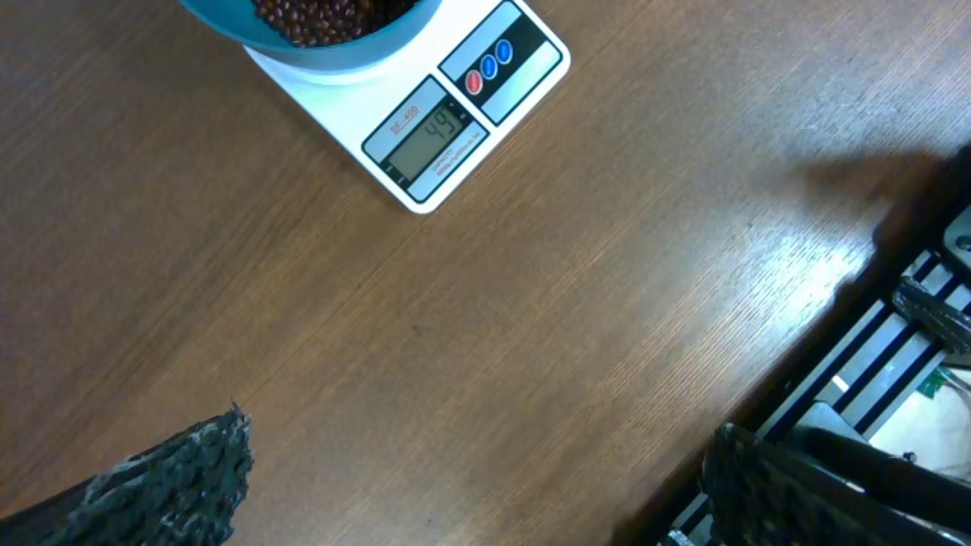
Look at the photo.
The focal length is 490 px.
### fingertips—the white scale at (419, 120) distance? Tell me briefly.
10.6 inches from the fingertips.

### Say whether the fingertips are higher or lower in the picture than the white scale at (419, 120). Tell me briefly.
The fingertips are lower in the picture.

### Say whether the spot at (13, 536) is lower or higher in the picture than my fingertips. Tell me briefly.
The spot at (13, 536) is lower in the picture.

